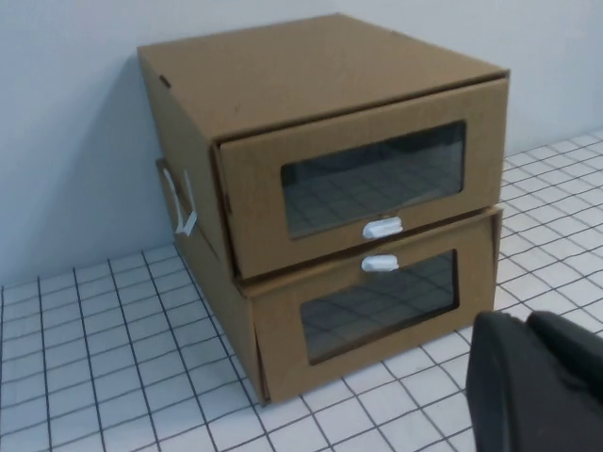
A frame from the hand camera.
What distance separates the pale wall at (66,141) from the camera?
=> The depth is 30.0 in.
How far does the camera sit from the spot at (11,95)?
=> Its depth is about 28.0 in.
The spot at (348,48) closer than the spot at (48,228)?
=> yes
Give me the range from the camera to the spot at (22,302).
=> Somewhere near 31.2 in.
